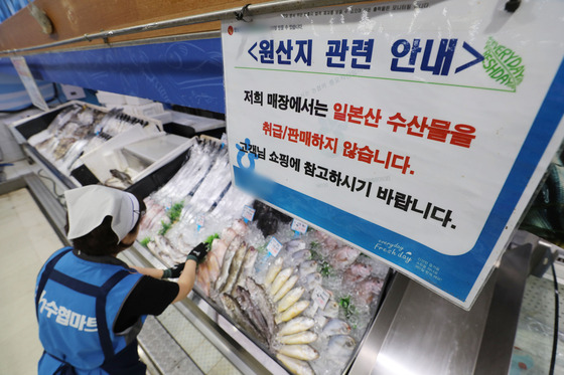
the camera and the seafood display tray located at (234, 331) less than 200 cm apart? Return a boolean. True
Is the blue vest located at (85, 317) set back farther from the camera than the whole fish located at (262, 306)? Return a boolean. False
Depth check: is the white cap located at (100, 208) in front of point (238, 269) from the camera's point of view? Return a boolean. True
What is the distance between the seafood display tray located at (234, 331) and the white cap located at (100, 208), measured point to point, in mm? 767 mm
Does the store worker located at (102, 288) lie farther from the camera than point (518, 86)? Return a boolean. True
